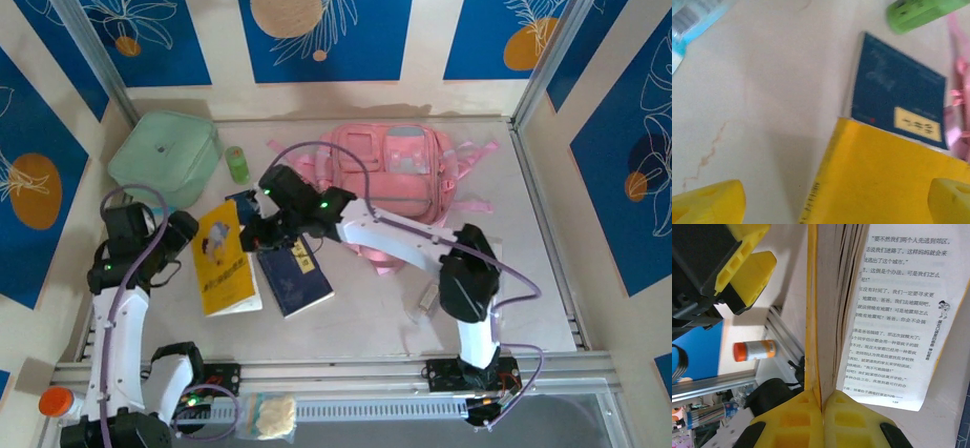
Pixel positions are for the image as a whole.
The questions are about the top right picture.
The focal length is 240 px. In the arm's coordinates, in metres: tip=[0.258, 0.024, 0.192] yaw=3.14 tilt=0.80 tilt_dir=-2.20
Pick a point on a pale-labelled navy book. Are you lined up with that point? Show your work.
Pale-labelled navy book: pixel (899, 94)
Spot straight below the gripper: (748, 158)
Gap right in the image ≈ 0.205 m
Gap up in the image ≈ 0.081 m
Image right, in the arm's axes = (cos(yaw), sin(yaw)) = (cos(3.14), sin(3.14)) = (-1.000, 0.002)
Image up, in the arm's axes = (-sin(yaw), cos(yaw)) = (-0.002, -1.000)
Move = gap right × image right + gap up × image up = 0.205 × (-1.000, 0.002) + 0.081 × (-0.002, -1.000) = (-0.205, -0.081) m
New position = tip + move = (0.258, 0.024) + (-0.205, -0.081) = (0.053, -0.057) m
Length of the move = √((-0.205)² + (-0.081)²) = 0.220 m
Lined up (within 0.02 m)? 0.220 ≥ 0.02, so no
